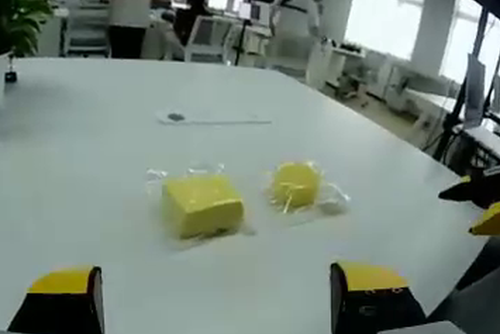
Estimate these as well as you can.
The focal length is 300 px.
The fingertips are 168 mm off the table.
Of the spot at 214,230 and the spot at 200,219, the spot at 200,219 is higher.
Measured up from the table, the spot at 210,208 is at 38 mm.
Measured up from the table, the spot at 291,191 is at 27 mm.
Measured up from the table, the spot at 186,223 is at 23 mm.
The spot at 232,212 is 27 mm above the table.
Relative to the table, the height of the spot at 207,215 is 29 mm.
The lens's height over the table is 264 mm.
